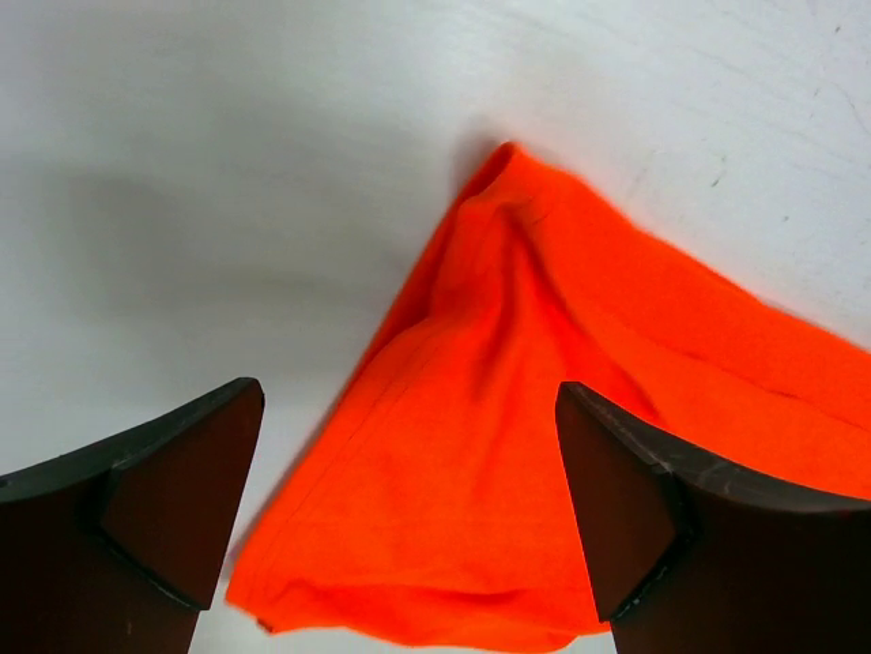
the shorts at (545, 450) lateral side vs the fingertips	right
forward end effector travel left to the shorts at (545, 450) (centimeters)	4.4
